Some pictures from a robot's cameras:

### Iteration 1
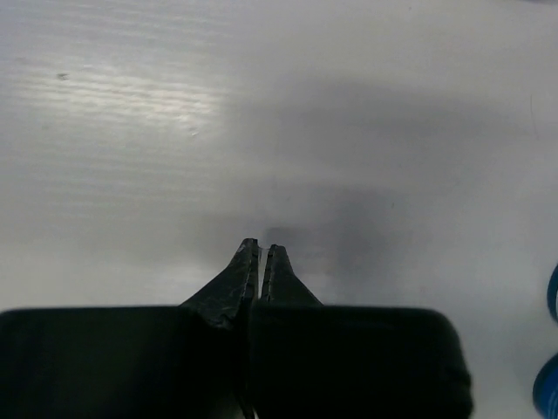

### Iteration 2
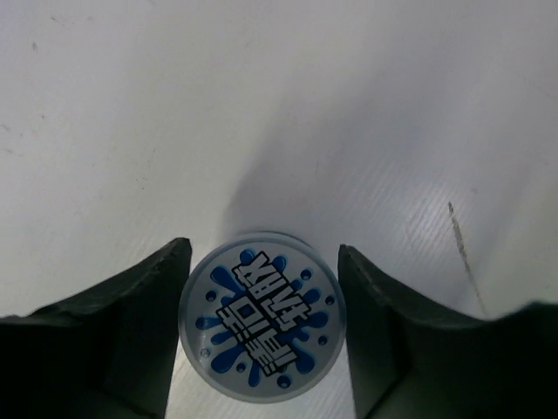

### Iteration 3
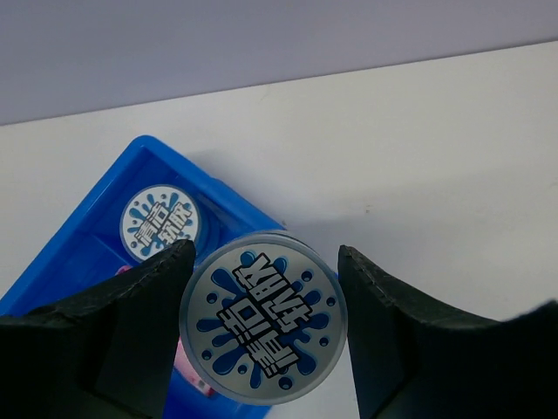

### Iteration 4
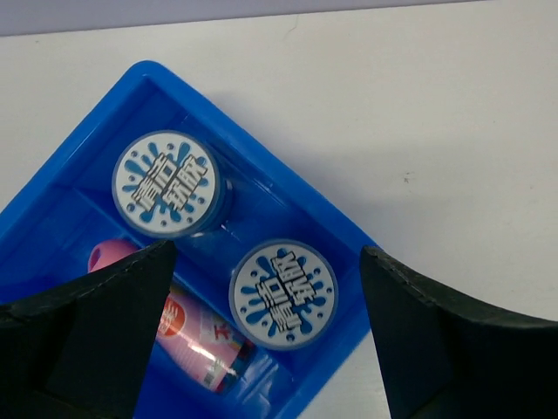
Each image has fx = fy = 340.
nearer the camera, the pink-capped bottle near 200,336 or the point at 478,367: the point at 478,367
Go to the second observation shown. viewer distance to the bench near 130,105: 19.9cm
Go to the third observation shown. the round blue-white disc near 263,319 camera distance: 11.7cm
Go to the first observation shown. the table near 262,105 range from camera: 15.1cm
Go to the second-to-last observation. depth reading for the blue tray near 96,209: 26.0cm
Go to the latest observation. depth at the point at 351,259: 19.8cm
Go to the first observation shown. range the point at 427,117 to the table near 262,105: 7.6cm
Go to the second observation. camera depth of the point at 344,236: 19.6cm
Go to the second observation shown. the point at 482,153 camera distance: 19.7cm
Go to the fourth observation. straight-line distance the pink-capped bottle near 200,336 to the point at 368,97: 22.1cm
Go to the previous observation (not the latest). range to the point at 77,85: 30.8cm
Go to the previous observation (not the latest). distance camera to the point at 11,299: 24.5cm
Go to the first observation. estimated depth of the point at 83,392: 2.9cm
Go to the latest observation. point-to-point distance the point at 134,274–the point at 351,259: 12.4cm
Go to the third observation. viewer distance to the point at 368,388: 9.6cm
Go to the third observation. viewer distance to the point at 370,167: 33.6cm
